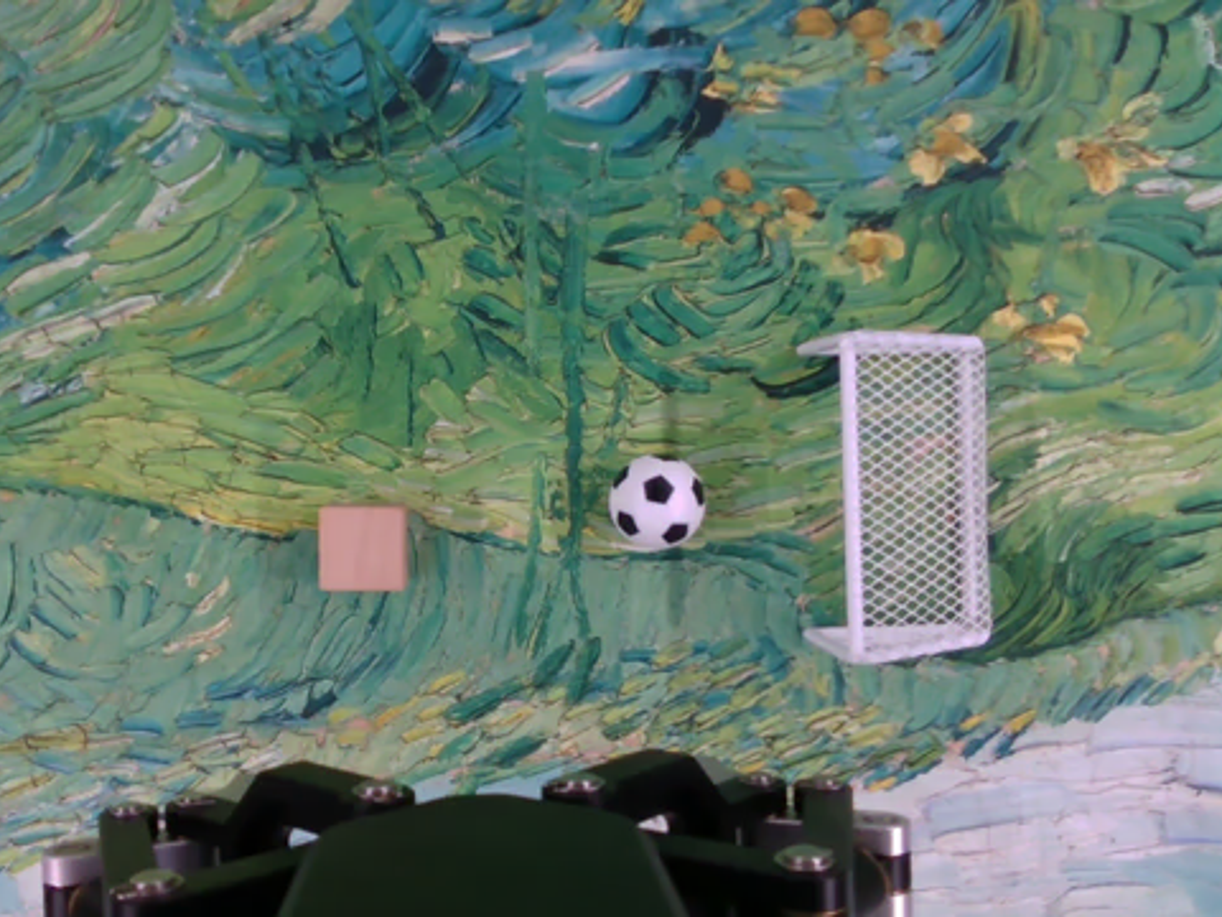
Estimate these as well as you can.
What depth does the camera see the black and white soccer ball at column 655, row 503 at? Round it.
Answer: 41 centimeters
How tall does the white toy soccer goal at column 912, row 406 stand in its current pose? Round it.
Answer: 6 centimeters
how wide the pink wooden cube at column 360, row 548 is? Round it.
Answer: 3 centimeters
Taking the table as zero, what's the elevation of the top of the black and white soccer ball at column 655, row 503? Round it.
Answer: 3 centimeters
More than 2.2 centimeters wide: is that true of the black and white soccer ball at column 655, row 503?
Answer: yep
